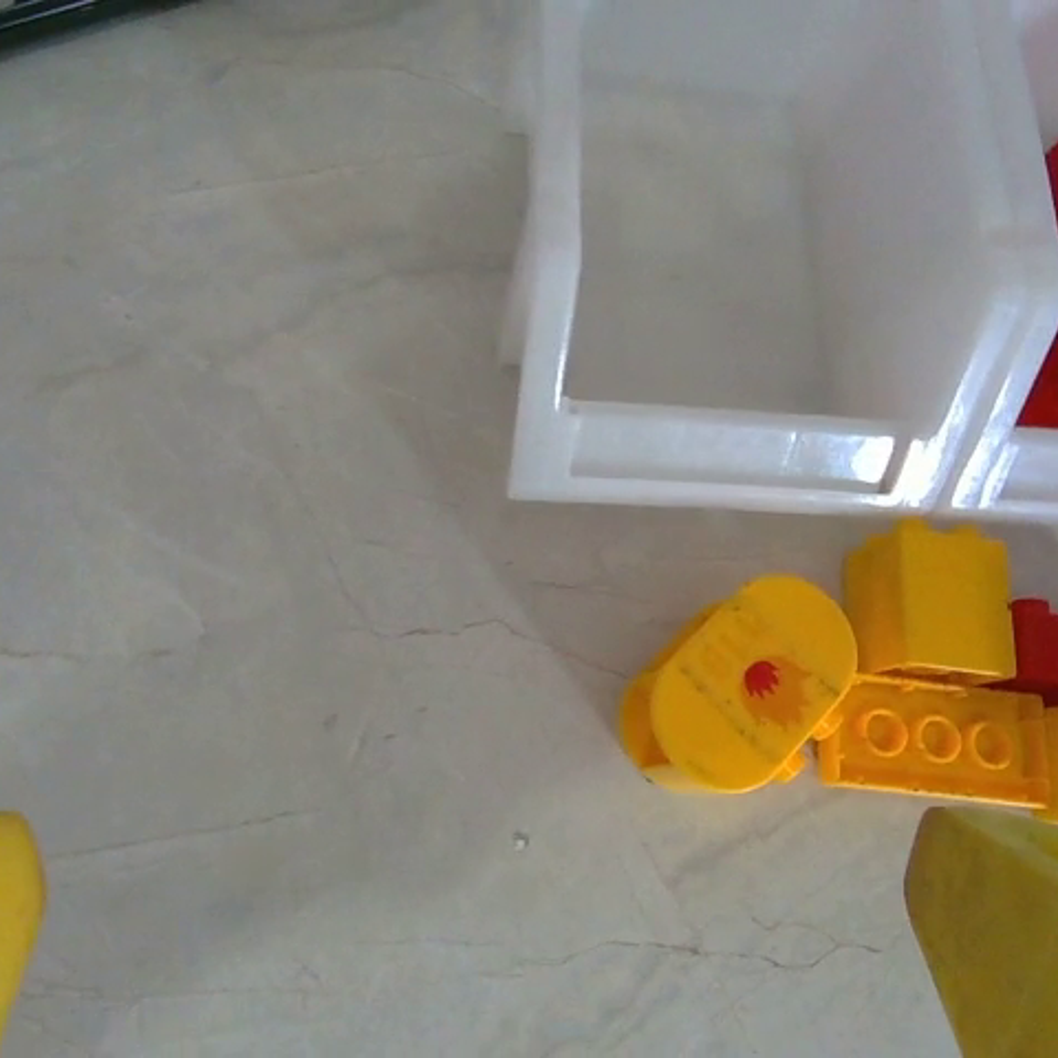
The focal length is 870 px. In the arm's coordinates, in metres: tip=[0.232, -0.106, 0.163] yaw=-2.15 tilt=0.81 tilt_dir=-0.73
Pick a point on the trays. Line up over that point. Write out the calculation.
Trays: at (765, 430)
Where the gripper would land: (387, 851)
Gap right in the picture: about 0.094 m
Gap up in the picture: about 0.103 m
Picture right, in the arm's axes = (cos(yaw), sin(yaw)) = (cos(-2.15), sin(-2.15)) = (-0.547, -0.837)
Picture up, in the arm's axes = (-sin(yaw), cos(yaw)) = (0.837, -0.547)
Move = gap right * picture right + gap up * picture up = 0.094 * (-0.547, -0.837) + 0.103 * (0.837, -0.547) = (0.035, -0.135) m
Target = tip + move = (0.232, -0.106) + (0.035, -0.135) = (0.267, -0.241) m
Length of the move = sqrt(0.035^2 + (-0.135)^2) = 0.139 m
Lined up to begin with (within 0.02 m)? 0.139 >= 0.02, so no
